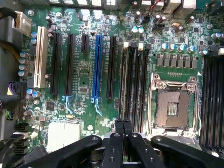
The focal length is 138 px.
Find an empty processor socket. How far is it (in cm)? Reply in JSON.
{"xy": [173, 109], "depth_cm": 20.5}
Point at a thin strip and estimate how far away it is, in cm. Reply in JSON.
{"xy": [122, 80], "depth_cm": 20.4}
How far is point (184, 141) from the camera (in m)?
0.199
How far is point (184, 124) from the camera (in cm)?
20.5
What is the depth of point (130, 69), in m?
0.203
